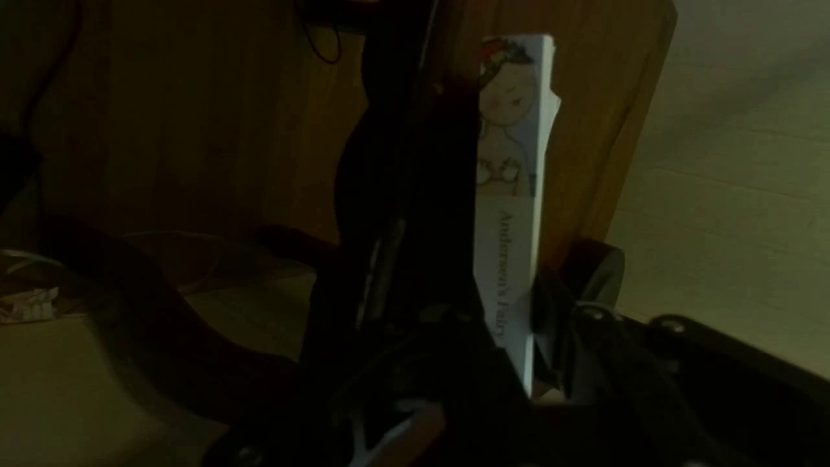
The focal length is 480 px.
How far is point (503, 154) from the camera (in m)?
0.151
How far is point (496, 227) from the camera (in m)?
0.154
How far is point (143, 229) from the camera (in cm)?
64.8
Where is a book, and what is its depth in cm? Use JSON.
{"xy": [520, 101], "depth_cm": 14.7}
